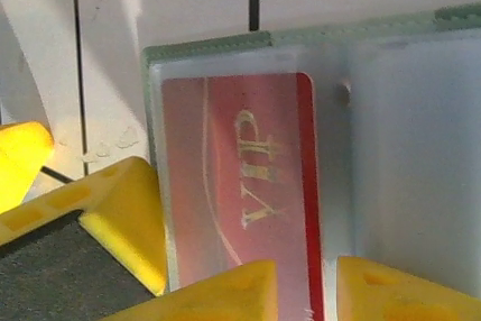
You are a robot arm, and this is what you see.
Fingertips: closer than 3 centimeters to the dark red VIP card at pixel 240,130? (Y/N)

N

